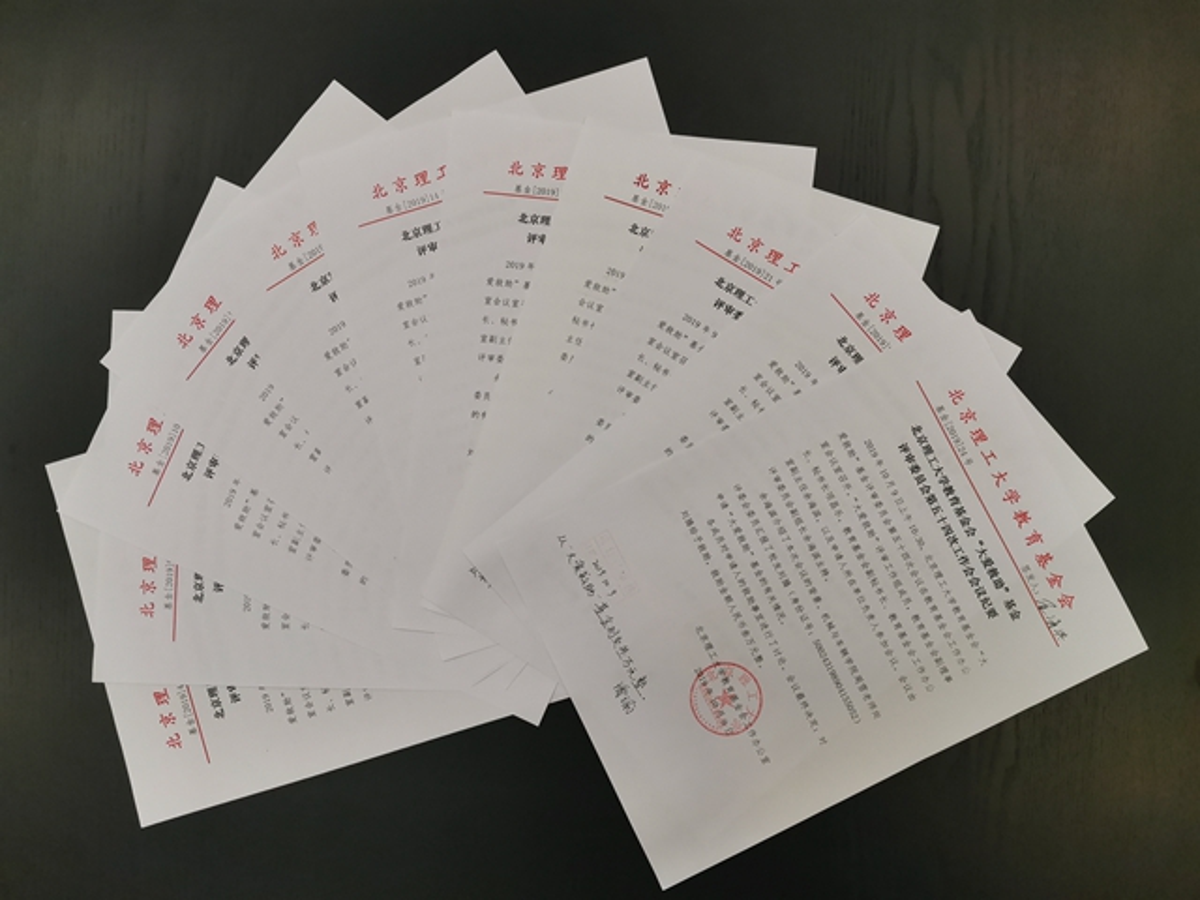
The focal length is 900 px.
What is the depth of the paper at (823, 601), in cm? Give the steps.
Edges: (582, 714), (1056, 477)
Actual span: about 29.4 cm
Span in pixels = sqrt((1056 - 582)^2 + (714 - 477)^2) = 530 px
Depth = focal length * actual span / span in pixels = 900 * 29.4 / 530 = 49.9 cm
